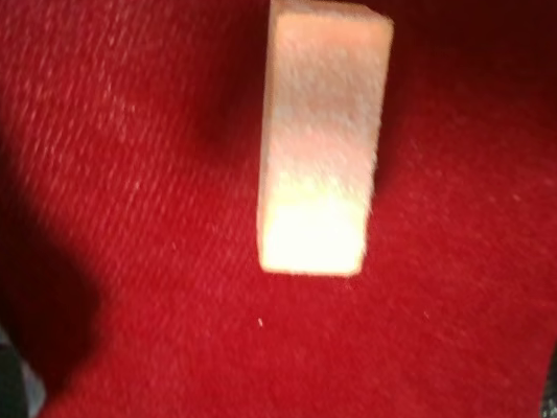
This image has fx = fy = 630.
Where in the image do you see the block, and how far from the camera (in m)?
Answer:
(320,139), 0.155 m
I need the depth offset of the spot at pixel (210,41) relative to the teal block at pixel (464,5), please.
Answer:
There isn't a teal block in this view.
